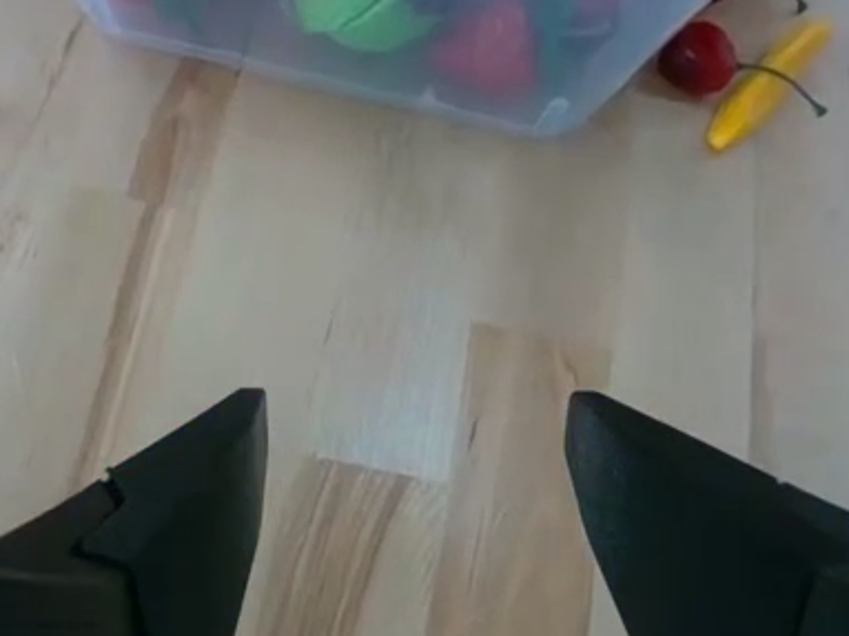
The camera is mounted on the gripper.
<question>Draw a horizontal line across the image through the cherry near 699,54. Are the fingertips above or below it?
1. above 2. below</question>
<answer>2</answer>
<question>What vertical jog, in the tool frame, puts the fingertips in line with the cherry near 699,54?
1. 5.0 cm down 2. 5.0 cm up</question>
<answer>2</answer>
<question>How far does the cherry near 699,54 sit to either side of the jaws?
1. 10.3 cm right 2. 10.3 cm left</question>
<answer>1</answer>
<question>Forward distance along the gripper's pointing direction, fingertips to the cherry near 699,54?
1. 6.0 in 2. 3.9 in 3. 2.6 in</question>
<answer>1</answer>
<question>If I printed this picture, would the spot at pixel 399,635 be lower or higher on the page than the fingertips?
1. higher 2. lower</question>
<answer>2</answer>
